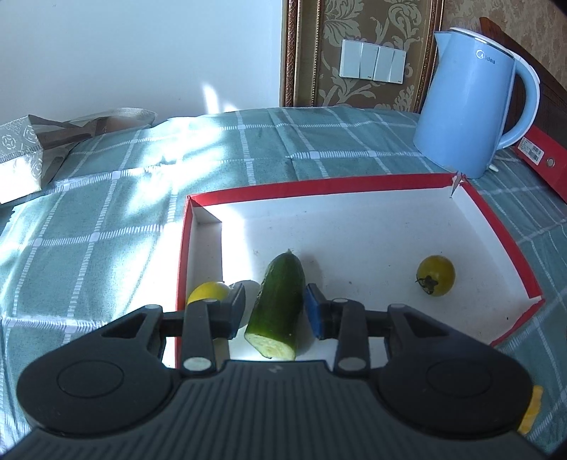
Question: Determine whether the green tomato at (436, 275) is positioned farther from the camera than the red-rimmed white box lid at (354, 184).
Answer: No

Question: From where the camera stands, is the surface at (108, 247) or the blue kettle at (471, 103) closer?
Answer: The surface at (108, 247), I think.

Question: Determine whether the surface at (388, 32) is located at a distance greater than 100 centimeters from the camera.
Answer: No

